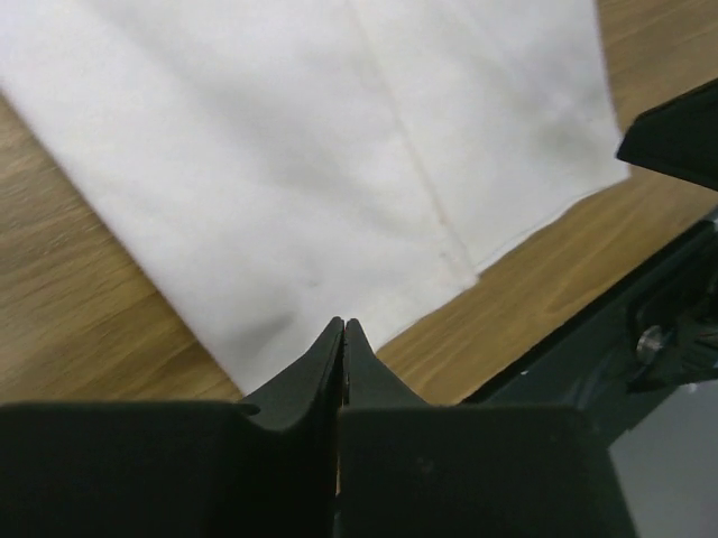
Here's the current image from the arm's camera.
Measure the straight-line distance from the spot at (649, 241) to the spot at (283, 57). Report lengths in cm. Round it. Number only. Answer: 27
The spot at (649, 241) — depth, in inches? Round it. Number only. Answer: 12
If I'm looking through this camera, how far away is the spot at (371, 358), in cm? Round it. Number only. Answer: 11
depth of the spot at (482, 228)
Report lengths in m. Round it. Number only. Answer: 0.22
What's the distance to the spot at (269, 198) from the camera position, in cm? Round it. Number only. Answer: 16
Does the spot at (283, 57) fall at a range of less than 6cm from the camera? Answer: No
